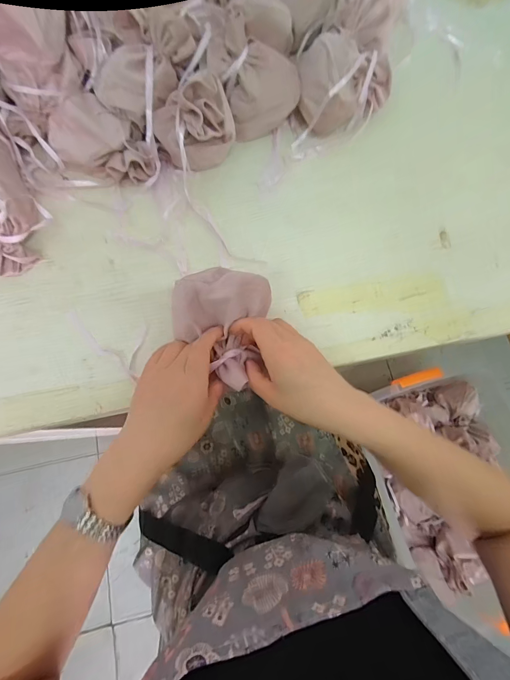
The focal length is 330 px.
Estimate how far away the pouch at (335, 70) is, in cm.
43.3
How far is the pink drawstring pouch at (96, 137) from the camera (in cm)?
40.3
